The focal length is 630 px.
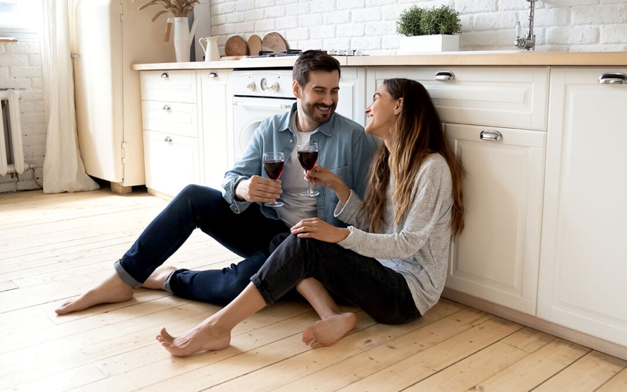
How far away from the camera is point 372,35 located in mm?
3295

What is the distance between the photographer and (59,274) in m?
2.62

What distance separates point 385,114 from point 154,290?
1102 millimetres

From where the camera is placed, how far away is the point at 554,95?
6.02 feet

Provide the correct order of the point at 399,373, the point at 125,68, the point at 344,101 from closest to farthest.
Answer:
1. the point at 399,373
2. the point at 344,101
3. the point at 125,68

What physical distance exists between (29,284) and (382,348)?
1.47 meters

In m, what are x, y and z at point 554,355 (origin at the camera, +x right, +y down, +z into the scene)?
(0.71, 0.47, 1.85)

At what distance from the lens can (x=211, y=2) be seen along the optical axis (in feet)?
14.6

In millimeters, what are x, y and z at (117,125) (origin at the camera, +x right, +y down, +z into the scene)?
(-1278, -458, 4113)

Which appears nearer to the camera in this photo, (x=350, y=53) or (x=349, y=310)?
(x=349, y=310)

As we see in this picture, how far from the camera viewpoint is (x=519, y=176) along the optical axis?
1.95 meters

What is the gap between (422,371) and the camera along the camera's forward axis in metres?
1.75

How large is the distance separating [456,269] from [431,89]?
633mm

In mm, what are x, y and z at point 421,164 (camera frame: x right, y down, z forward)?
(338, -98, 1971)

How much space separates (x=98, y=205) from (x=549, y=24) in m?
2.79

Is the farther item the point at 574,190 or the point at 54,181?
the point at 54,181

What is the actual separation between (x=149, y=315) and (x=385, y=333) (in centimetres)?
81

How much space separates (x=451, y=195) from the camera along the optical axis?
6.63 ft

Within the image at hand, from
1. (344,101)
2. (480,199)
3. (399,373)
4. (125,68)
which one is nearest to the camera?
(399,373)

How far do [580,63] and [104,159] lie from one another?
3309mm

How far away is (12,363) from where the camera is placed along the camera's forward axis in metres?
1.81

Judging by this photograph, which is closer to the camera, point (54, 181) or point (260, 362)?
point (260, 362)

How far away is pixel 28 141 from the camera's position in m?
4.48
